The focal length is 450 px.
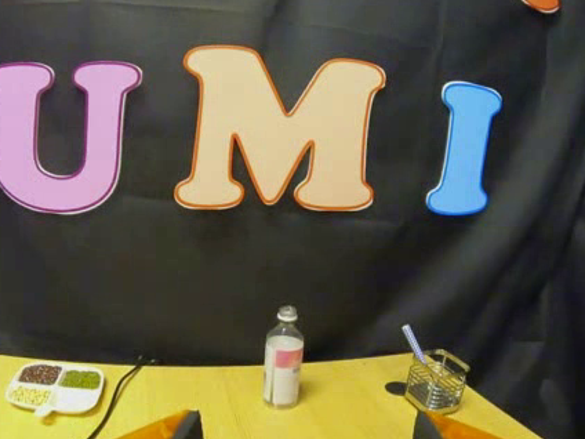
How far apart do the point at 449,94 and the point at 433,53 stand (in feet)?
0.297

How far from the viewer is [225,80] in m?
0.665

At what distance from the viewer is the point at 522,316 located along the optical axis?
89.7cm

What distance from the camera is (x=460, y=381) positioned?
2.020ft

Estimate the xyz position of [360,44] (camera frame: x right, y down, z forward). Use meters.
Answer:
(0.113, -0.337, 0.689)

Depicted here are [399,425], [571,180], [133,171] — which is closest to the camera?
[399,425]

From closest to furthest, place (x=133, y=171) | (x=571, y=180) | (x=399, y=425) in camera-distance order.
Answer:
1. (x=399, y=425)
2. (x=133, y=171)
3. (x=571, y=180)

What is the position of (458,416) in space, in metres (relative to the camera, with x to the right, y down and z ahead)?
(0.262, 0.357, 0.604)

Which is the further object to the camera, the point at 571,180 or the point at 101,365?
the point at 571,180

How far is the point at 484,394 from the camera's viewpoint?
3.058 feet

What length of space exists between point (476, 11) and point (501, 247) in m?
0.529

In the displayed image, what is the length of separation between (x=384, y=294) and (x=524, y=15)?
704mm

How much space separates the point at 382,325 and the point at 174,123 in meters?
0.571

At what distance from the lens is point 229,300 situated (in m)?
0.755

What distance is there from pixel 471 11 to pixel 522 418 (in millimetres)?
1079

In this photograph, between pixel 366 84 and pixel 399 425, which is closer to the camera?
pixel 399 425

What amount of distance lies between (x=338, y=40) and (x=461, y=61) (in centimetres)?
23.5

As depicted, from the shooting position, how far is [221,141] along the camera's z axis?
68.4cm

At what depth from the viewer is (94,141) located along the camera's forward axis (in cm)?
66.5

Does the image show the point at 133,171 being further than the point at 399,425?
Yes

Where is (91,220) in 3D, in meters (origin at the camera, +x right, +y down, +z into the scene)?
(-0.343, 0.001, 0.699)

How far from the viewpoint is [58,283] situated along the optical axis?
71.5 cm

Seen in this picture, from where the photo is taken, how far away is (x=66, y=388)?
58.1cm
